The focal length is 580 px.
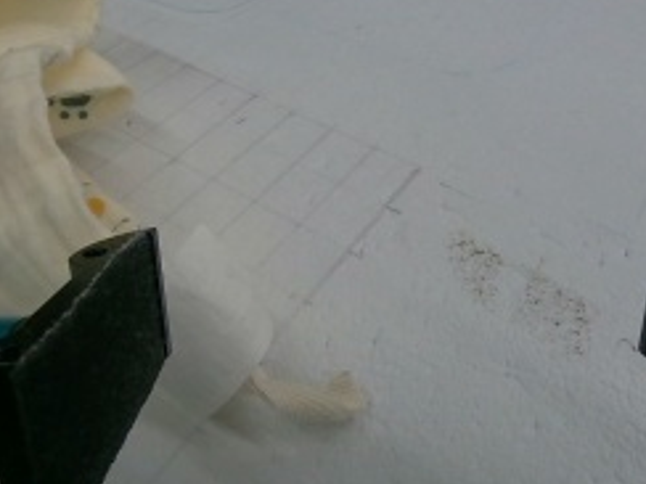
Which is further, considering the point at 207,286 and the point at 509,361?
the point at 509,361

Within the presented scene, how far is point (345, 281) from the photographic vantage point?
0.590 feet

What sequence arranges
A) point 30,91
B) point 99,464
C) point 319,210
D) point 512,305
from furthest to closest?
point 319,210, point 512,305, point 30,91, point 99,464

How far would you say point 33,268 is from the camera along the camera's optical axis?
0.468ft

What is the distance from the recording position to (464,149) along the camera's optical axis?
8.64 inches

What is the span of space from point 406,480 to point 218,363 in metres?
0.054

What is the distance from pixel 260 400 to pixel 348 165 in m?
0.096

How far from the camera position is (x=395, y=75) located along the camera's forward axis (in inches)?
9.90

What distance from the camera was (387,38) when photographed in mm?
270

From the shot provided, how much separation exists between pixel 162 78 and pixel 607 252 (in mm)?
190

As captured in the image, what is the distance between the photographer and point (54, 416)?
2.65 inches

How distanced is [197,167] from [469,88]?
0.120 meters

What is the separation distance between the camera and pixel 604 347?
0.537 ft

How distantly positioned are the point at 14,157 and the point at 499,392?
14.1 cm

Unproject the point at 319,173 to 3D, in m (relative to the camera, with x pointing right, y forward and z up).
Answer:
(-0.001, 0.212, 0.025)

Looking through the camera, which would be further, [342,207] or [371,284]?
[342,207]

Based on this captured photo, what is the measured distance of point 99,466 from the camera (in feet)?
0.253

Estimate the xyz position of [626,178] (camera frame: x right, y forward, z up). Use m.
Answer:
(0.112, 0.208, 0.024)

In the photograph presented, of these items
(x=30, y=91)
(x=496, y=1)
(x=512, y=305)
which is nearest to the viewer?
(x=30, y=91)

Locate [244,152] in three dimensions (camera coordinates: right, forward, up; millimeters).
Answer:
(-29, 219, 34)

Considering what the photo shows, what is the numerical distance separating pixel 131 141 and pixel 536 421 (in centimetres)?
17.3

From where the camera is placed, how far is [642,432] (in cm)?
14.7
